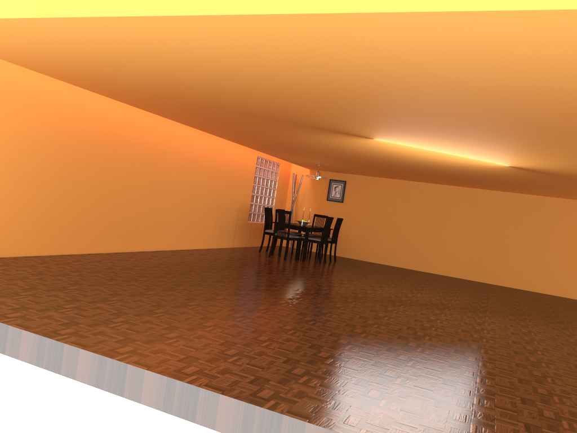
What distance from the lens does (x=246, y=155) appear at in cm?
890

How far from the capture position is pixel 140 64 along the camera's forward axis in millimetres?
3516

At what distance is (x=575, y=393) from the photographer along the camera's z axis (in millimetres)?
3071

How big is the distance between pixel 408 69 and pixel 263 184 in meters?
7.11

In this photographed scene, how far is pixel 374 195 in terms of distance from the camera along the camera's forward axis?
1011 centimetres

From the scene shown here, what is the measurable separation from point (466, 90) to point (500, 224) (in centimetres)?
689

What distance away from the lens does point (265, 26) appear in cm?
239

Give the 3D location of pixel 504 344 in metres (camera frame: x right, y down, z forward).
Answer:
(1.79, 1.07, 4.16)

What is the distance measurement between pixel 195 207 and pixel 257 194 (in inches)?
82.8

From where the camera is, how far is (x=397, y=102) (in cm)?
351

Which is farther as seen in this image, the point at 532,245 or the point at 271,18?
the point at 532,245

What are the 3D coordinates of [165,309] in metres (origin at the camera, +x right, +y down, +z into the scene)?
(-0.90, 0.68, 3.66)

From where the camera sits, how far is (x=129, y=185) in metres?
6.23

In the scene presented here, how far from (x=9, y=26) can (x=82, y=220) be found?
290 centimetres

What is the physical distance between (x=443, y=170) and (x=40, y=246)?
532cm

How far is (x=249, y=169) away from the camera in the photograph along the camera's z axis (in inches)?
358

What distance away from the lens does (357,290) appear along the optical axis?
602 cm

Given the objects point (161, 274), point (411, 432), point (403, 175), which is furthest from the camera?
point (403, 175)

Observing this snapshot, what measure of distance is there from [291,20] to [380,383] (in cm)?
192

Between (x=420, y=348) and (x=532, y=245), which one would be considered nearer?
(x=420, y=348)

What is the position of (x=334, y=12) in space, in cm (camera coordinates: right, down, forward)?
(19, -86, 211)

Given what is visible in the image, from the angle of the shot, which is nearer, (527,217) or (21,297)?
(21,297)

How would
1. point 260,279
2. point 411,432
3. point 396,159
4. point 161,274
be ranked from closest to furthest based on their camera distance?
point 411,432 → point 161,274 → point 260,279 → point 396,159
